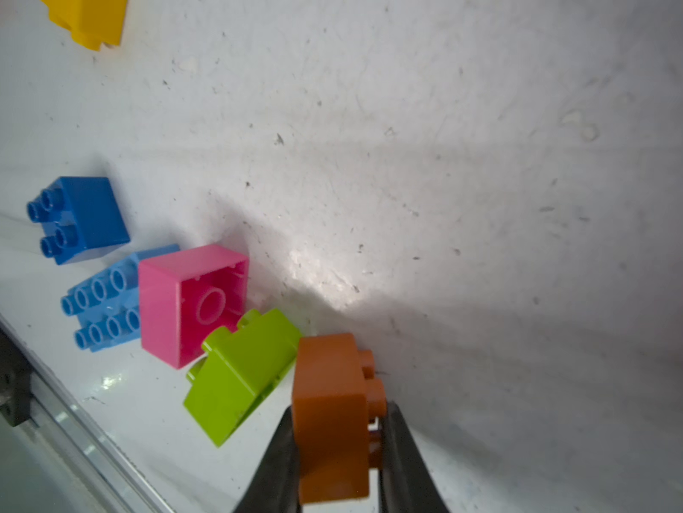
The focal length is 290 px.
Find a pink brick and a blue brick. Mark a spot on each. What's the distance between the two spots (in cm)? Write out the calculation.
Pink brick: pixel (192, 282), depth: about 9.2 cm
Blue brick: pixel (76, 210), depth: about 12.5 cm
Difference across the image: about 7.3 cm
Depth difference = 12.5 - 9.2 = 3.3 cm
Distance = sqrt(difference across the image^2 + depth difference^2) = sqrt(7.3^2 + 3.3^2) = 8.0 cm
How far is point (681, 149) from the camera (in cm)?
6.2
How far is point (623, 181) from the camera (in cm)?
6.6
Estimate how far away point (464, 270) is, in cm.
8.3
